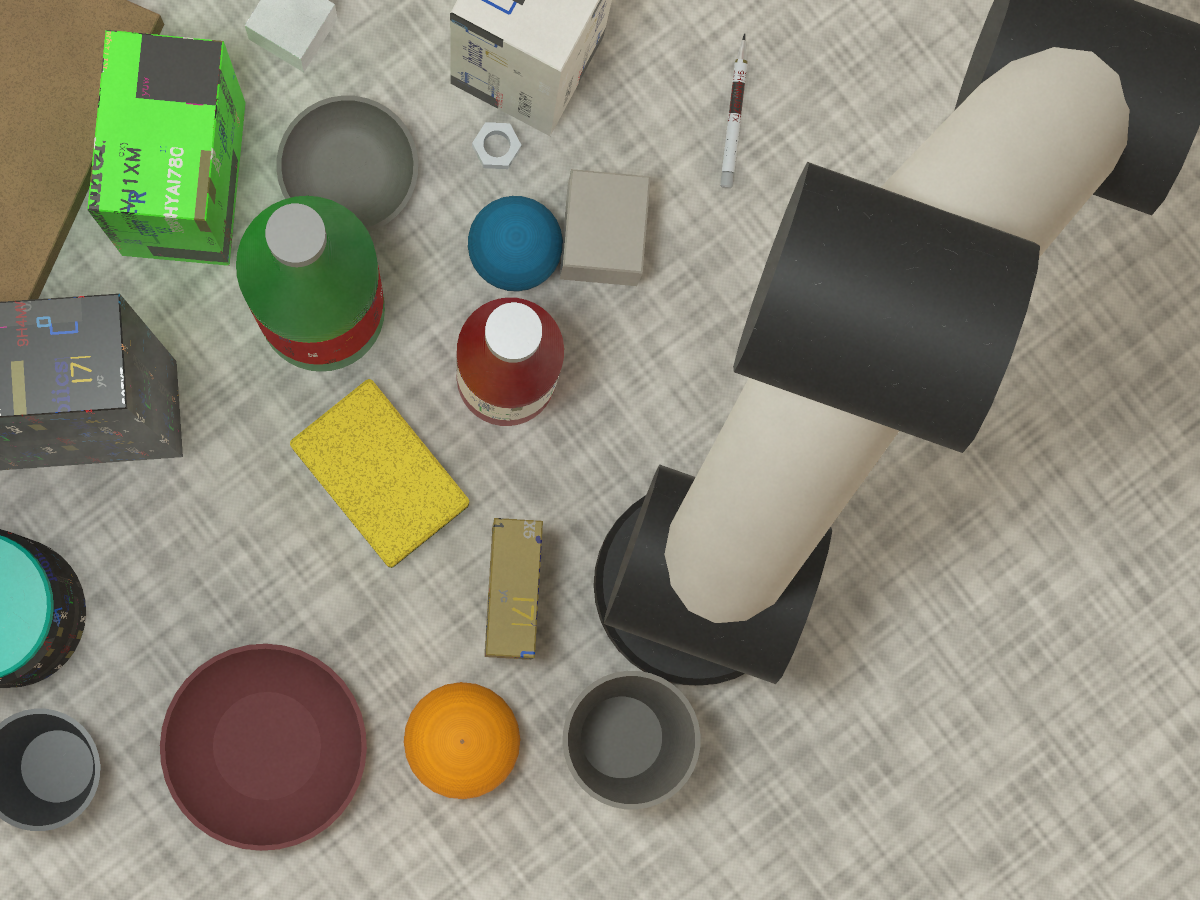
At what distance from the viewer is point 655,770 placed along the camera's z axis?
1.779 meters

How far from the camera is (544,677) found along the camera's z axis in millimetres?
1806

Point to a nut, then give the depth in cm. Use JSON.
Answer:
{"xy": [501, 131], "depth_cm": 181.8}

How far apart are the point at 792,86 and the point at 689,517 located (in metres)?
0.413

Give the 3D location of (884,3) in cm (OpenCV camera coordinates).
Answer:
(17.4, -27.3, 184.8)

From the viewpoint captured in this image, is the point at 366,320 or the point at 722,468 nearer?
the point at 722,468

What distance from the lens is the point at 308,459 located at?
1.784 meters

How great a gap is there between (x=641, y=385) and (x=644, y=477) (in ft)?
0.183

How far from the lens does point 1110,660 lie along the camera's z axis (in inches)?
71.76

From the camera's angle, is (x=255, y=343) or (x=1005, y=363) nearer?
(x=1005, y=363)

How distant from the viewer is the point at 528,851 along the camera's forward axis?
70.74 inches

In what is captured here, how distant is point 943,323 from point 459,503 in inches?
25.01

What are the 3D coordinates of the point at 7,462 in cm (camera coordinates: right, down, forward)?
(-34.3, 0.7, 174.9)

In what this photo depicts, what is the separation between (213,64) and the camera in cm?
165.0

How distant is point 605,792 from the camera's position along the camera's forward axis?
1.721 metres

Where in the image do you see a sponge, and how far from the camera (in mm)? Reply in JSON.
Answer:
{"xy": [379, 473], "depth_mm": 1785}

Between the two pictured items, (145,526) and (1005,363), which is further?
(145,526)

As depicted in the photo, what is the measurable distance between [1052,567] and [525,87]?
43.2cm

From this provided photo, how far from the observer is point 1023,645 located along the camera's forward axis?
5.974 feet
